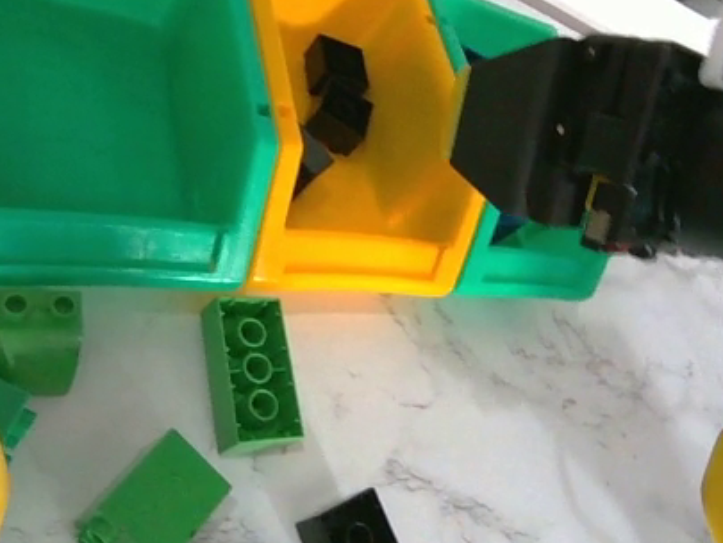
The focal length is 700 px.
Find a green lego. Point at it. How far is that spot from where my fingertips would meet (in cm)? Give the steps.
Where the fingertips would meet: pixel (354, 459), depth ≈ 9.5 cm
Green lego: pixel (245, 333), depth ≈ 31.0 cm
Ahead = object depth - fingertip depth = 31.0 - 9.5 = 21.5 cm
Right of the fingertips ≈ -4.6 cm
Down from the fingertips ≈ 1.1 cm
Straight-line distance = sqrt(ahead^2 + right^2 + down^2) = sqrt(21.5^2 + (-4.6)^2 + 1.1^2) = 22.0 cm
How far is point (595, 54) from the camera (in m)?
0.22
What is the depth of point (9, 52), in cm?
32.4
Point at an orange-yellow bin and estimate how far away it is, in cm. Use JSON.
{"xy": [388, 222], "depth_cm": 40.4}
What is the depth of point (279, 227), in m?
0.30
